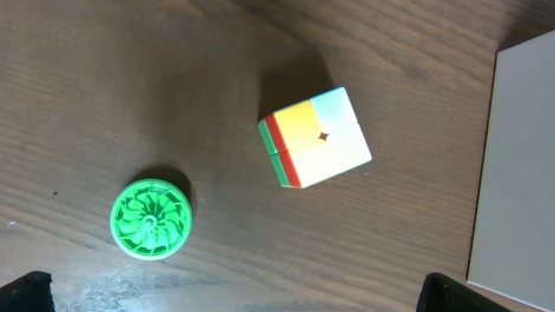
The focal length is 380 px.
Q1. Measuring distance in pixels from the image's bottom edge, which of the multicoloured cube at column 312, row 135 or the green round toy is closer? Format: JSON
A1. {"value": "the green round toy"}

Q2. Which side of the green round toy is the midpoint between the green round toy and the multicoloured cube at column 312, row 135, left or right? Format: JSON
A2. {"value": "right"}

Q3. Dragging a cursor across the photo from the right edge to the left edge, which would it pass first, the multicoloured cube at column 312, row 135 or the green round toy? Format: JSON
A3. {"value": "the multicoloured cube"}

